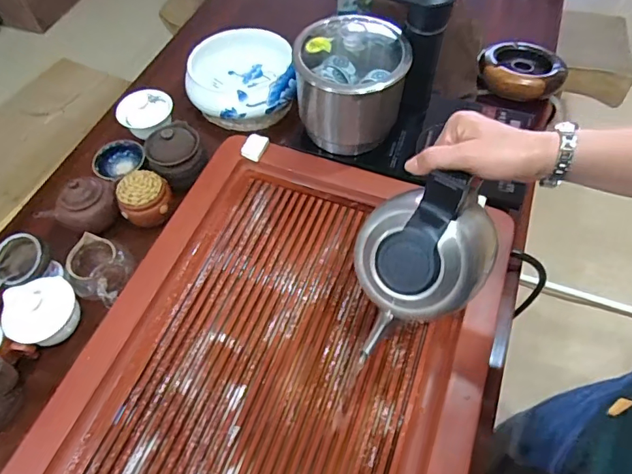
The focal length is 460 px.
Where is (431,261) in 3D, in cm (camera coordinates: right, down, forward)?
(10.5, 2.2, 42.0)

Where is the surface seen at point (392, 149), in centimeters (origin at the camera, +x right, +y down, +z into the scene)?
(12.6, -14.4, 75.6)

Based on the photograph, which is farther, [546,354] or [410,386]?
[546,354]

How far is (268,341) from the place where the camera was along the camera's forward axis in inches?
23.17

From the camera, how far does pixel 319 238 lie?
2.183ft

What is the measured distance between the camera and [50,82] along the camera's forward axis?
136.5 centimetres

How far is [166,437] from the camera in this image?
52.8 cm

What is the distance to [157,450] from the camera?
52.0 cm

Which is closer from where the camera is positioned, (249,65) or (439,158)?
(439,158)

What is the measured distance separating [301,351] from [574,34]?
134.2cm

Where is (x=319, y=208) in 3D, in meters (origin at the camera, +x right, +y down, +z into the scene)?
(0.005, -0.043, 0.699)

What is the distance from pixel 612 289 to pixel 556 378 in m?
0.363

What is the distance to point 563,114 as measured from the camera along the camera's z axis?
6.426 feet

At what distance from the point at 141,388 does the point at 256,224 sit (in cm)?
26.3

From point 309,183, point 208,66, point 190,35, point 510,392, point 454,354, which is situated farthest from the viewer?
point 190,35

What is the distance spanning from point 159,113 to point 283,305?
422mm

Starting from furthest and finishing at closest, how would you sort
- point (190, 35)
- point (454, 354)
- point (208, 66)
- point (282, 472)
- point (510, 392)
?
point (190, 35)
point (510, 392)
point (208, 66)
point (454, 354)
point (282, 472)

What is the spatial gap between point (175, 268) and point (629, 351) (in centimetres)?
132.8

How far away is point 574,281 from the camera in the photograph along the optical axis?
1447 mm

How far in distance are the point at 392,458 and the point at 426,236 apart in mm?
269

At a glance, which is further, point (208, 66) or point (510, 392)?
point (510, 392)

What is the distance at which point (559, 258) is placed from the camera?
145.5cm

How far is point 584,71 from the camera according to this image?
138.5 cm
